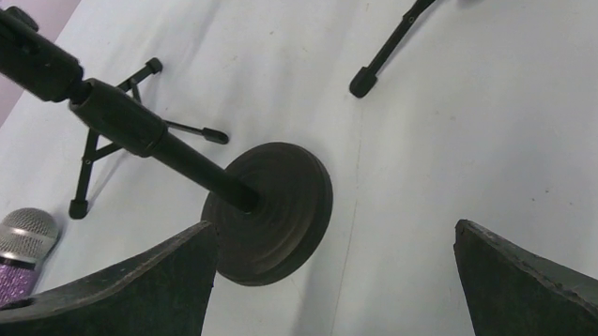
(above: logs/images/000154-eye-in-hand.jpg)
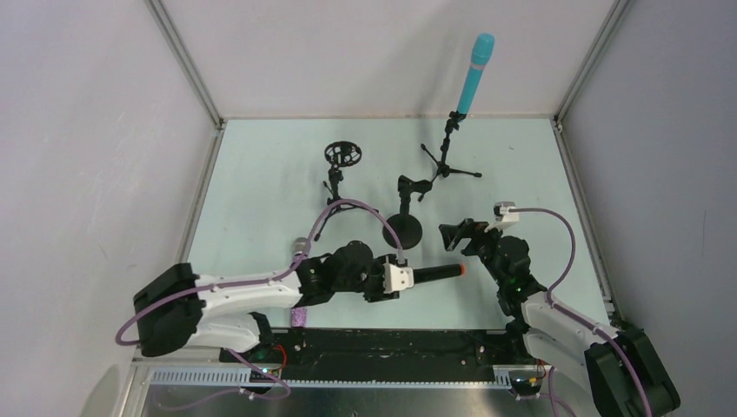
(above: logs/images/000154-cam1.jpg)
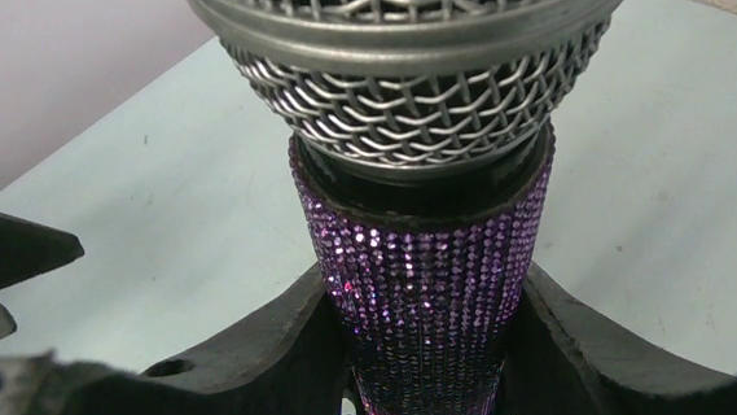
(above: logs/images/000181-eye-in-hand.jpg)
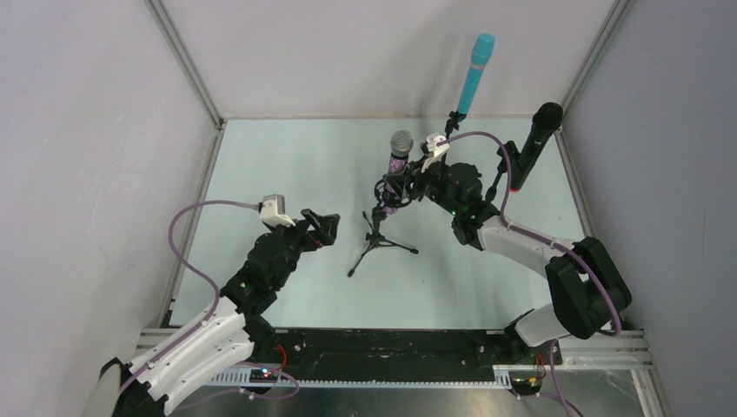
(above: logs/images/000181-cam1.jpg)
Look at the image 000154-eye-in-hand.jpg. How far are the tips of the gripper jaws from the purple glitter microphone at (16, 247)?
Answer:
15 inches
